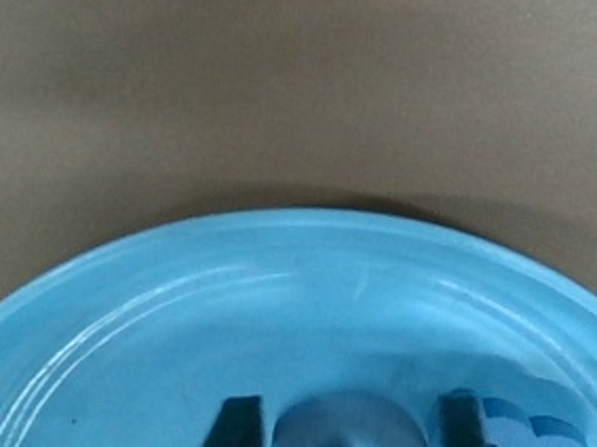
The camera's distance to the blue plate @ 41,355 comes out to nineteen centimetres.
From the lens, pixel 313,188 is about eighteen centimetres away.
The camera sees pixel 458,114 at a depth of seventeen centimetres.
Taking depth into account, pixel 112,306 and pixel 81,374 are two centimetres apart.
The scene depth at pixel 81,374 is nineteen centimetres.
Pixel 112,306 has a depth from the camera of eighteen centimetres.
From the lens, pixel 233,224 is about sixteen centimetres away.
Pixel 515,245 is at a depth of eighteen centimetres.
